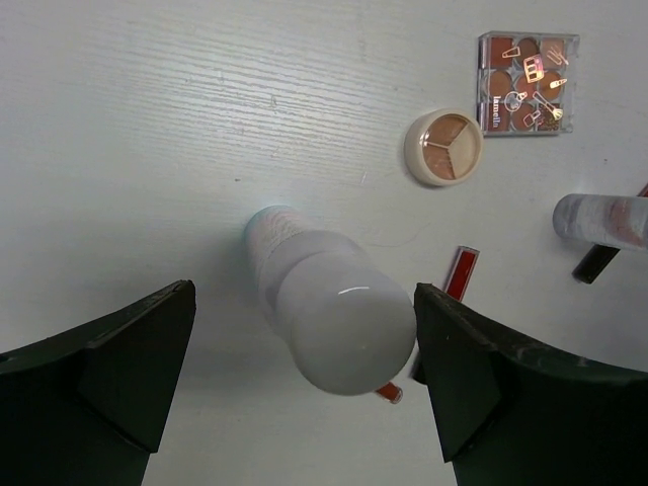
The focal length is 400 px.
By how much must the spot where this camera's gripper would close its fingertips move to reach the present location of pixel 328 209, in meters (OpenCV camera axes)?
(0.013, -0.041, 0.110)

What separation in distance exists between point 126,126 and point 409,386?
0.259 metres

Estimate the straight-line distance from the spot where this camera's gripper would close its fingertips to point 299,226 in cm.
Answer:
4.5

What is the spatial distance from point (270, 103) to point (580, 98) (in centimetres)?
22.7

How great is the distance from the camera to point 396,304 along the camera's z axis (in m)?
0.104

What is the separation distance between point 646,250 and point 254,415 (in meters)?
0.273

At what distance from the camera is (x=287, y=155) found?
0.810ft

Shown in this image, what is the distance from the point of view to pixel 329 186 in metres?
0.256

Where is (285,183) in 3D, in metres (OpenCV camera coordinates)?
(-0.020, -0.040, 0.250)

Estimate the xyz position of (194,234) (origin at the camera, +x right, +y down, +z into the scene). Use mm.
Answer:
(-74, -8, 243)

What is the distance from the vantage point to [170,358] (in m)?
0.128

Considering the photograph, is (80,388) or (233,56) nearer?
(80,388)

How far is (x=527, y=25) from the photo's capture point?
268 mm

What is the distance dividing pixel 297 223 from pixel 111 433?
0.398 ft

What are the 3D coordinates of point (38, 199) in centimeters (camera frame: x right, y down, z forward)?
(-15.5, -2.6, 22.0)

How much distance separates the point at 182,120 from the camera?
23.0cm

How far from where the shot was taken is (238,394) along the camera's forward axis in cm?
26.7

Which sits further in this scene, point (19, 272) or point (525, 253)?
point (525, 253)

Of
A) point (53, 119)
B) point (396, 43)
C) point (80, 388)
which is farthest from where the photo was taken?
point (396, 43)

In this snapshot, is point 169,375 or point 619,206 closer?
point 169,375

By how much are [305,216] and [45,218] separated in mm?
150

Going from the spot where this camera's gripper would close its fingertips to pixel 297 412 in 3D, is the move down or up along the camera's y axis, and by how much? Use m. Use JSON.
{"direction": "down", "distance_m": 0.100}

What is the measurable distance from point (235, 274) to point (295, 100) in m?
0.114

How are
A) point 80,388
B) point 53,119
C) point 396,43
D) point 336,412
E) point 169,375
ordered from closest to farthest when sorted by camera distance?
point 80,388 → point 169,375 → point 53,119 → point 396,43 → point 336,412

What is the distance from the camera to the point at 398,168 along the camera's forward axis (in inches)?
10.43

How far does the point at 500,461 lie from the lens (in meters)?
0.079

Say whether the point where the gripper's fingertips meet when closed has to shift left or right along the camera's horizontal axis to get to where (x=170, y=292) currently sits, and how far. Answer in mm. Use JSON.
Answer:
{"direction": "left", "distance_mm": 43}
